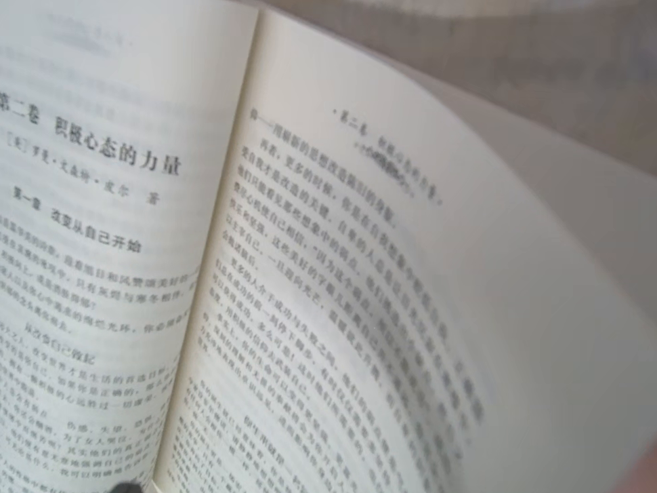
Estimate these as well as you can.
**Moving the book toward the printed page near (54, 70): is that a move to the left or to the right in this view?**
left

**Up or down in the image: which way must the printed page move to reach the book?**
down

